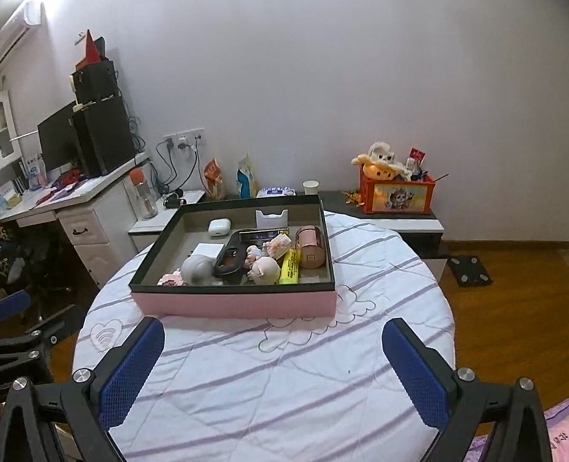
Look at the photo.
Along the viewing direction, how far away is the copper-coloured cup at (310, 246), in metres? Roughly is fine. 0.38m.
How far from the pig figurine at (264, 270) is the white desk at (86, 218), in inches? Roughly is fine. 41in.
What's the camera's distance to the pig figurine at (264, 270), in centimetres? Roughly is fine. 34cm.
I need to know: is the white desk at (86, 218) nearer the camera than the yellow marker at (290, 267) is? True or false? False.
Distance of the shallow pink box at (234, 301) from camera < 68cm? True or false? True.
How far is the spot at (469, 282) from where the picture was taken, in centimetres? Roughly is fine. 119cm.
